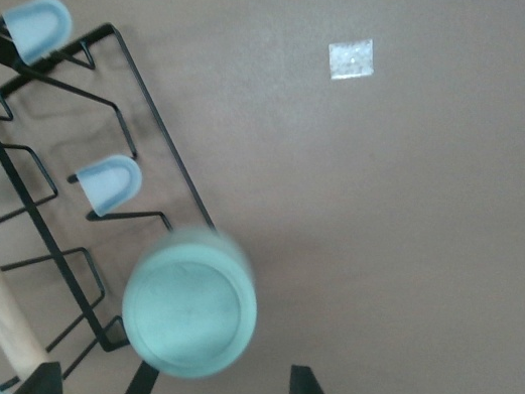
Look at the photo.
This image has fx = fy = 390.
How much further along its pointing direction must the tool tip go to reach the level of the light blue cup at (x=189, y=296)? Round it.
Answer:
4 centimeters
Lining up with the light blue cup at (x=189, y=296) — what's the left/right and up/down move for the gripper? Round it.
Answer:
0 centimeters to the right, then 2 centimeters up
